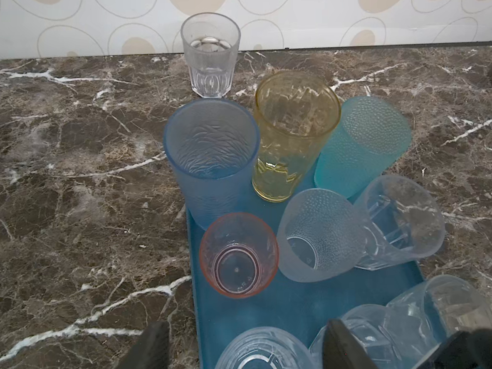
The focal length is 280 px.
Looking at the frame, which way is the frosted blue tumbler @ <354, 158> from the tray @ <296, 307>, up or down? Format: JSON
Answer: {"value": "up"}
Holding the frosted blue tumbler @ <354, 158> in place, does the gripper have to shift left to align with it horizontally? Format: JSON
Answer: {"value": false}
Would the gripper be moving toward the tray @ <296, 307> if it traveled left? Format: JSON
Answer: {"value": false}
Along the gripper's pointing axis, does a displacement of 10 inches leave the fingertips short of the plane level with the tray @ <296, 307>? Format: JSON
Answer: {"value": false}
